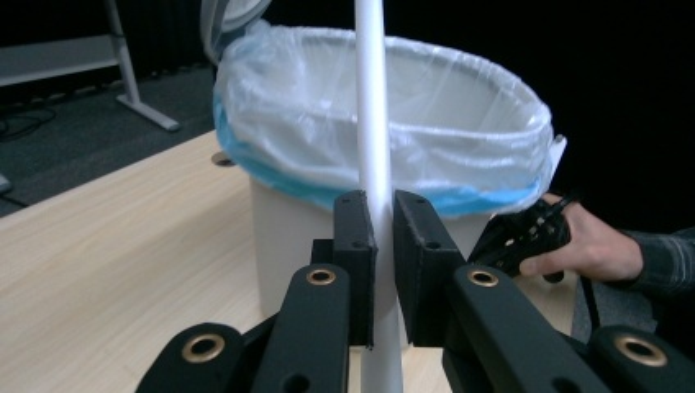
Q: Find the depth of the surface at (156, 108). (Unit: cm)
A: 201.2
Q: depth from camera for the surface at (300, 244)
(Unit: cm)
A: 26.3
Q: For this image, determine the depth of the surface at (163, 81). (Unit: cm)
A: 230.7
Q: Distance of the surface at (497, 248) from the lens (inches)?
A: 14.7
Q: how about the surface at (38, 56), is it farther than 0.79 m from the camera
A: Yes
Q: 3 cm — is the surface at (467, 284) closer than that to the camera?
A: No
